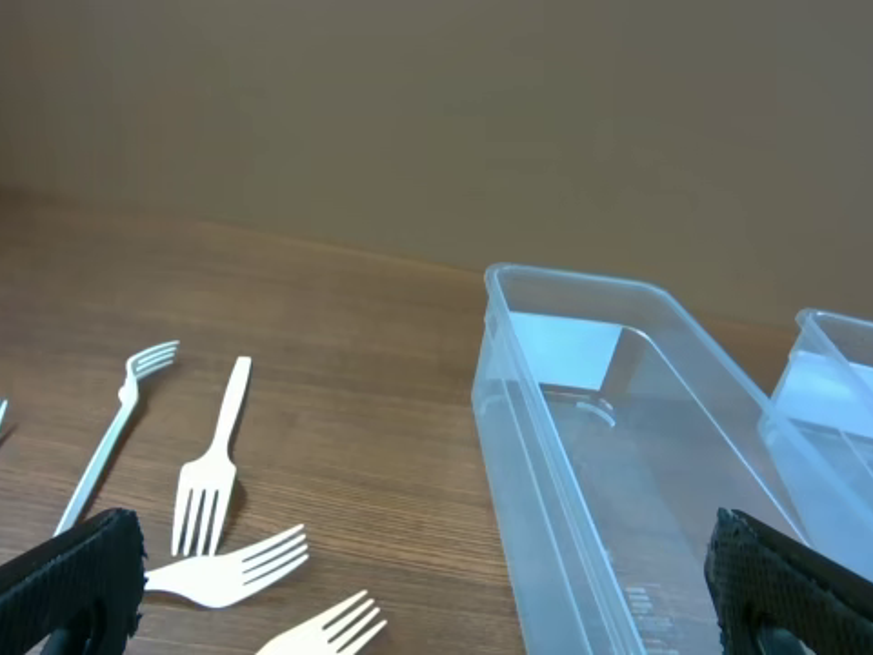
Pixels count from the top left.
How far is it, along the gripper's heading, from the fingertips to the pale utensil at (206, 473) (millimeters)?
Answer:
181 millimeters
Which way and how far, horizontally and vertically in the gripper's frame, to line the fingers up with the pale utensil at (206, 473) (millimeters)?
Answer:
Left 120 millimeters; down 139 millimeters
